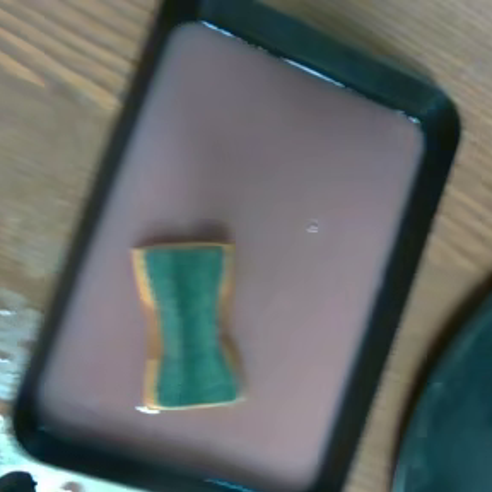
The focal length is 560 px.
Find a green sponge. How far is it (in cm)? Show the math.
Position in the image: (181, 270)
Opposite edges: (182, 245), (192, 407)
Apparent size = sqrt((192 - 182)^2 + (407 - 245)^2) = 162 px
Physical size ≈ 9.0 cm
Depth = focal length * physical size / apparent size = 560 * 9.0 / 162 = 31.1 cm
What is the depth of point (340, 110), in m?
0.35
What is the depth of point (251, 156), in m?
0.34
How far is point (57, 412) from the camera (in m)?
0.32
